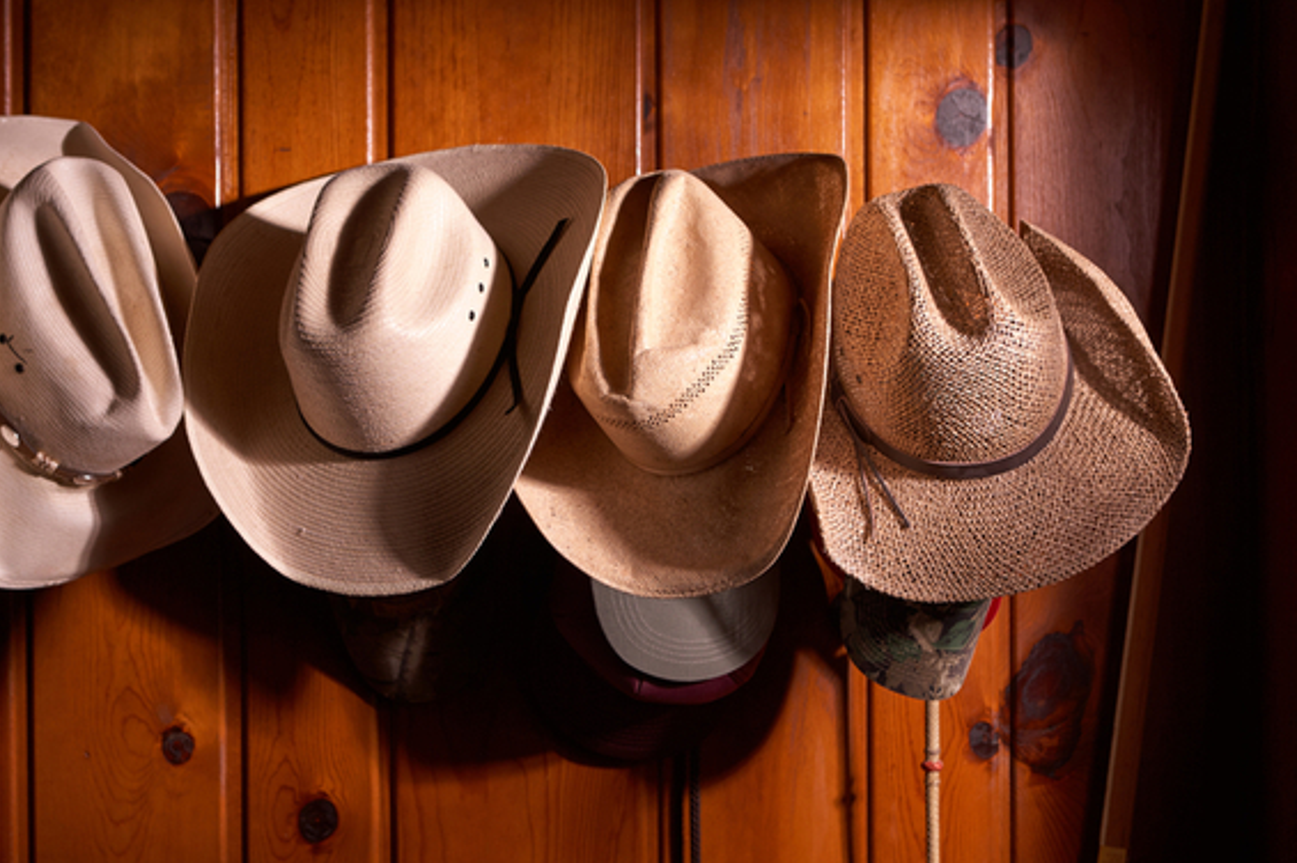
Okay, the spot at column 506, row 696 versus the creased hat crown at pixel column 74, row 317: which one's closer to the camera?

creased hat crown at pixel column 74, row 317

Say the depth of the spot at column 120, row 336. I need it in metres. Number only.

0.69

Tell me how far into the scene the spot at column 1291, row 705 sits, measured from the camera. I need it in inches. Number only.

36

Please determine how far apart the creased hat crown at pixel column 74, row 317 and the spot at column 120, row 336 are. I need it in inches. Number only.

2

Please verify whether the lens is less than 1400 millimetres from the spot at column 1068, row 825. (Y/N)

Y.

